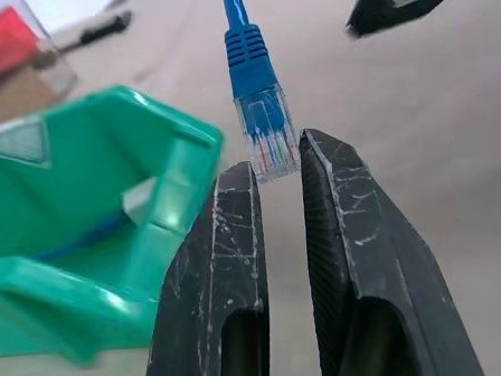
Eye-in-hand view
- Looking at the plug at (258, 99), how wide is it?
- Looks like 12 mm.
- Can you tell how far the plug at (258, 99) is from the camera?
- I'd estimate 110 mm.
